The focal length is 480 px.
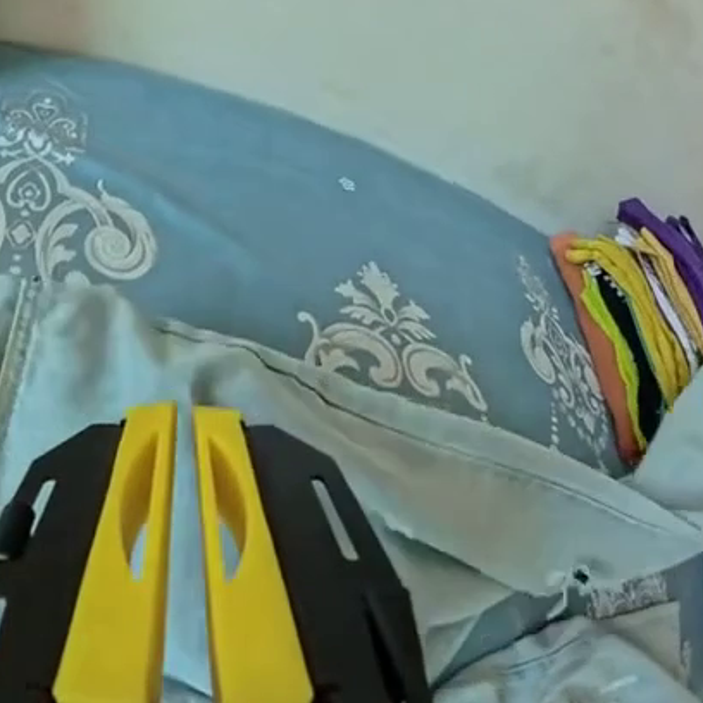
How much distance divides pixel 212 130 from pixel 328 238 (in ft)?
0.665

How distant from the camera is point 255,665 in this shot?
6.1 cm

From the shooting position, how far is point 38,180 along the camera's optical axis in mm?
395

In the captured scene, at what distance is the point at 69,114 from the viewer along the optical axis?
46.4 cm

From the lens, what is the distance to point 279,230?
0.539m

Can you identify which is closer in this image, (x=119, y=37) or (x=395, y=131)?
(x=119, y=37)

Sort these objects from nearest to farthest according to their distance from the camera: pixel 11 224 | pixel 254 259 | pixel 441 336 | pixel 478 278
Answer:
pixel 11 224 < pixel 254 259 < pixel 441 336 < pixel 478 278

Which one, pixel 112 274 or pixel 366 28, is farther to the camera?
pixel 366 28

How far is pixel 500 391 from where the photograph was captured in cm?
63.7

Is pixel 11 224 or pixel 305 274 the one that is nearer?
pixel 11 224

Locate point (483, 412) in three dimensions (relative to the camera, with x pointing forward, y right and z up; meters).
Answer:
(0.591, 0.161, -0.068)

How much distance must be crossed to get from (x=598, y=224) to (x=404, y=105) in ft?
1.881

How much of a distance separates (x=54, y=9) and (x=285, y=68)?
32.9cm

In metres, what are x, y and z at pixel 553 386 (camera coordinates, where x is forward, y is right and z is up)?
(0.739, 0.313, -0.044)

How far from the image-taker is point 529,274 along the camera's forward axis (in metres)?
0.886

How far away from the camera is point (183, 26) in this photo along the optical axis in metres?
0.564

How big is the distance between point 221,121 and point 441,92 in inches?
14.39

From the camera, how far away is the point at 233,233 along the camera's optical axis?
49.6cm

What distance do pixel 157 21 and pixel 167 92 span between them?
0.343ft

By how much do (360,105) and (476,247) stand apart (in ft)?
0.926

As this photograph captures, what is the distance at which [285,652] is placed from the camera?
64mm

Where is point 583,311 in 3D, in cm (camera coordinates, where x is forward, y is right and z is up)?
(90.2, 44.0, 8.4)

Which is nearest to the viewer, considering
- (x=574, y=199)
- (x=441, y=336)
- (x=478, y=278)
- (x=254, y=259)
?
(x=254, y=259)
